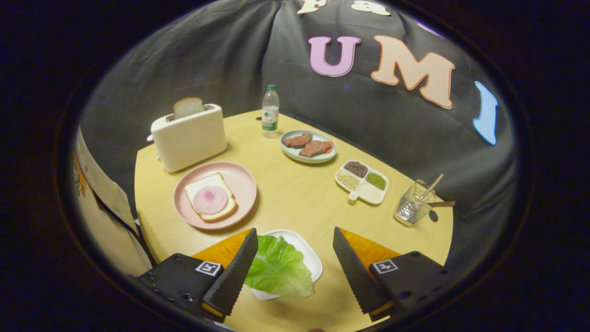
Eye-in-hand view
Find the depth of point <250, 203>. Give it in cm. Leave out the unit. 31.3
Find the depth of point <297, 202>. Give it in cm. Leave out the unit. 36.2
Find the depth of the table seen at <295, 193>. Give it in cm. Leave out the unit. 38.0
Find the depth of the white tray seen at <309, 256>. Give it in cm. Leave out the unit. 24.8
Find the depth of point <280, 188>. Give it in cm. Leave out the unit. 38.7
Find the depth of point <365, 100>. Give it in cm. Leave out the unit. 53.3
